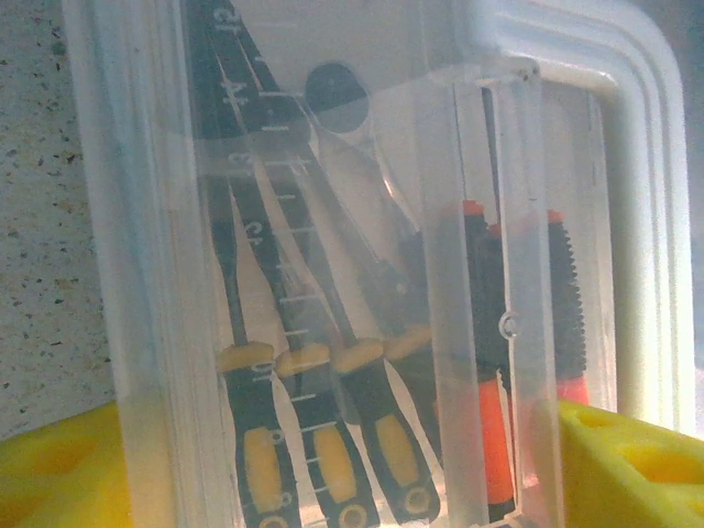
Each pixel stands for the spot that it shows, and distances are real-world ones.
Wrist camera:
<question>Kindly provide the distance between the spot at 616,462 and the spot at 54,297.</question>
<answer>~0.169 m</answer>
<question>Kindly provide the distance between the spot at 91,343 and the spot at 86,315.</question>
<answer>~0.011 m</answer>
<question>Kindly provide the distance between the spot at 72,276 and the spot at 69,243.</question>
<answer>~0.012 m</answer>
<question>What's the z-distance of the spot at 616,462 from the camera?</question>
<answer>~0.064 m</answer>
<question>How far is the spot at 91,343 from where the picture was taken?</question>
<answer>~0.156 m</answer>
